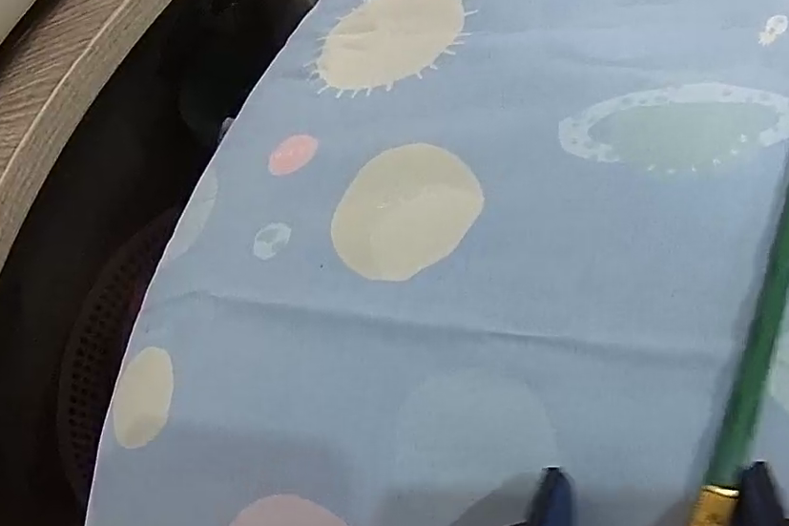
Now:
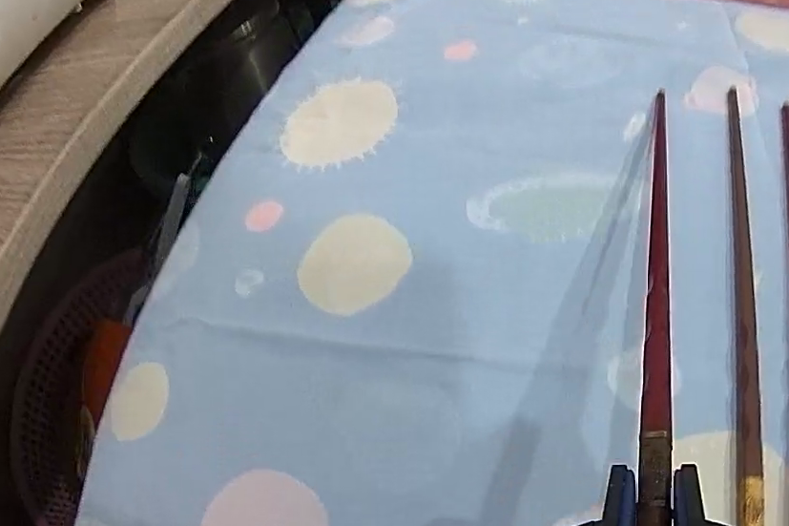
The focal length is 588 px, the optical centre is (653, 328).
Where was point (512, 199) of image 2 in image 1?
[621, 119]
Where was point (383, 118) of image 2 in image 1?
[446, 28]
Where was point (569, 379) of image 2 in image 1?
[709, 372]
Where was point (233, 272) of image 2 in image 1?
[253, 228]
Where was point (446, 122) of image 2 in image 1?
[529, 26]
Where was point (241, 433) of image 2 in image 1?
[258, 444]
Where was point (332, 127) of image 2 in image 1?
[382, 41]
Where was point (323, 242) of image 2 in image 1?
[366, 183]
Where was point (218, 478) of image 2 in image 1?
[230, 503]
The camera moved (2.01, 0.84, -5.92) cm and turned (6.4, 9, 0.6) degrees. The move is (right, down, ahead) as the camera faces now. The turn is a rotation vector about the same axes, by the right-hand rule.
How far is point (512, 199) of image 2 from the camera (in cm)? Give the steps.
In image 1: (621, 119)
Lens distortion: too large to triangulate
Depth: about 23.1 cm
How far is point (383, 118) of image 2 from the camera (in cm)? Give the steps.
In image 1: (446, 28)
Lens distortion: too large to triangulate
Depth: about 24.8 cm
